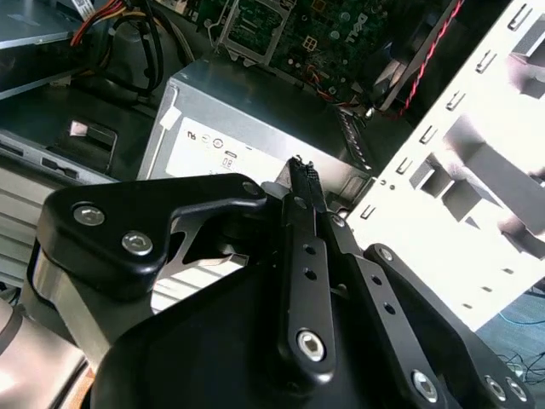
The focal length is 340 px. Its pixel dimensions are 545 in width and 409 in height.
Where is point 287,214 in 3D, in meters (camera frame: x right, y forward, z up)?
(0.005, 0.115, -0.004)

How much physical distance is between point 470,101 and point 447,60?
0.026m

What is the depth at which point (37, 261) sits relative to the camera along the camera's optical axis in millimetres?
79

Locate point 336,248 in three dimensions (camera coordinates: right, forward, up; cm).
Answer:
(2.1, 10.9, -1.5)

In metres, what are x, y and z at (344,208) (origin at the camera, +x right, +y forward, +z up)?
(0.048, 0.224, -0.004)

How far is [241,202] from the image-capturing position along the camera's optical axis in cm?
10.9

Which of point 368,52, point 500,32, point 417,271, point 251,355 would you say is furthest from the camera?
point 417,271

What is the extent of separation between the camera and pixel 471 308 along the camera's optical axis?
1.657 feet

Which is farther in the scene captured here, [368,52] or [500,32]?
[368,52]

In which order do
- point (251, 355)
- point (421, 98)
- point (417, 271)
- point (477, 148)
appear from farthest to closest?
point (417, 271), point (477, 148), point (421, 98), point (251, 355)

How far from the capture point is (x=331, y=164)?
0.220 m

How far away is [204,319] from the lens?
0.068 metres

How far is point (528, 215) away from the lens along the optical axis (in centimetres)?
27.5

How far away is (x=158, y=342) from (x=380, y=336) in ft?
0.150

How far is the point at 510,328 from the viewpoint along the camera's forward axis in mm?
1768

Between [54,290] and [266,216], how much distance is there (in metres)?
0.064

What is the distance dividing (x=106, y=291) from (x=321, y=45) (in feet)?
0.988

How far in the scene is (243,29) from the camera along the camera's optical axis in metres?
0.308

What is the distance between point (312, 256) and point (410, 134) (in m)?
0.137

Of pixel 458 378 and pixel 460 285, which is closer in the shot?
pixel 458 378

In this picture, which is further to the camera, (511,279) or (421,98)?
(511,279)

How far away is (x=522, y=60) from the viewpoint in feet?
1.039

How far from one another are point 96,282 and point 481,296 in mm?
559
